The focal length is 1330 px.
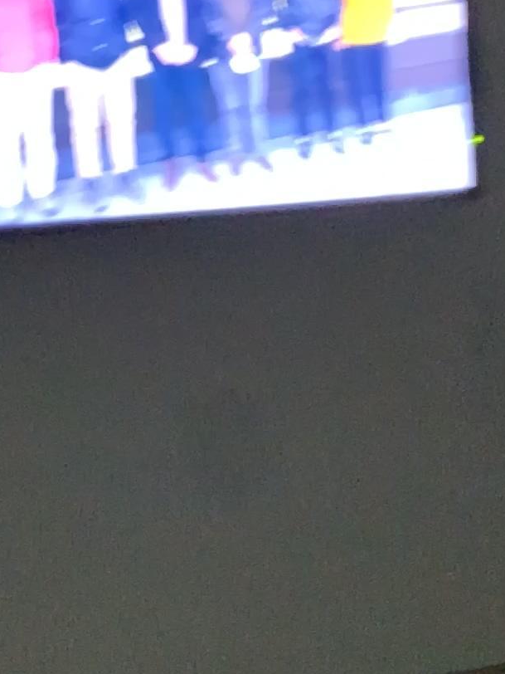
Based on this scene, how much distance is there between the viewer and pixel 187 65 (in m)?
2.17

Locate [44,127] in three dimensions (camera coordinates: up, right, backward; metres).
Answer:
(0.33, -0.33, -2.11)

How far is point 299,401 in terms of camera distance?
7.67 ft

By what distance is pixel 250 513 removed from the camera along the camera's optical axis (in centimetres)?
233

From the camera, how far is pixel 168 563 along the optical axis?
7.53ft

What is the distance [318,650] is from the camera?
2.38 metres

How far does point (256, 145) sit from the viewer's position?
224 cm

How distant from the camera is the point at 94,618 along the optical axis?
2266 mm

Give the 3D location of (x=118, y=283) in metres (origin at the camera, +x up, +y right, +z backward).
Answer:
(0.09, -0.22, -2.24)

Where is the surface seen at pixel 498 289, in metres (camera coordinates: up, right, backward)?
(0.09, 0.45, -2.43)

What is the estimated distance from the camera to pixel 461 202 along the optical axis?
2.39 meters

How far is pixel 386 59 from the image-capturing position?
2.26m

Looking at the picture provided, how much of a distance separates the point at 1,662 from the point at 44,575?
0.16 meters

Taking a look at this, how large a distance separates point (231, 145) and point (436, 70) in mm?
384
